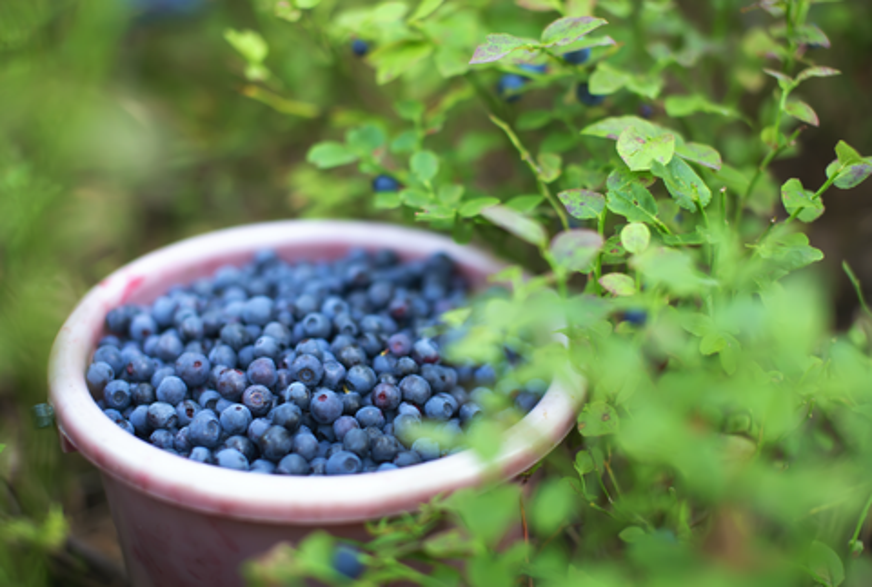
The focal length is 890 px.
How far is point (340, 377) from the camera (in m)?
0.221
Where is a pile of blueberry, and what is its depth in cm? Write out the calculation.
Location: (297, 366)
Edges: (86, 377), (540, 388)
Apparent size = √((540 - 86)² + (388 - 377)²) = 454 px
Physical size ≈ 11.6 cm
Distance from the camera = focal length · physical size / apparent size = 890 · 11.6 / 454 = 22.7 cm
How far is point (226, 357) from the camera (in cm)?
22.8
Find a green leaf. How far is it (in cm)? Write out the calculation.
Location: (624, 124)
Edges: (582, 129), (673, 131)
Apparent size = √((673 - 582)² + (131 - 129)²) = 91 px
Physical size ≈ 2.2 cm
Distance from the camera = focal length · physical size / apparent size = 890 · 2.2 / 91 = 21.5 cm
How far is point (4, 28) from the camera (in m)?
0.296
